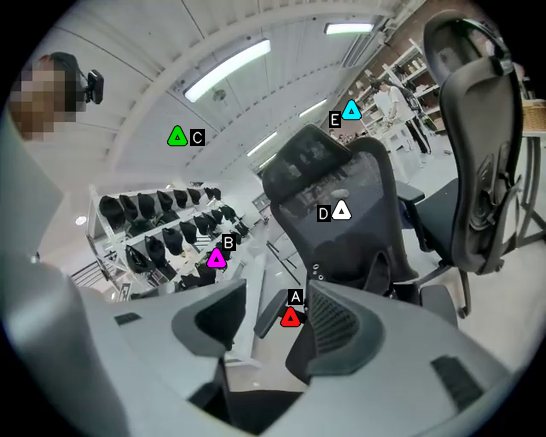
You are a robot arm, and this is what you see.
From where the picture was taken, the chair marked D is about 0.44 meters away.
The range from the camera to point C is 1.78 meters.
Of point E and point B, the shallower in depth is point B.
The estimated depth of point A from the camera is 0.54 meters.
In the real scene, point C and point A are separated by 2.99 meters, point to point.
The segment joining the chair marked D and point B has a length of 1.35 meters.
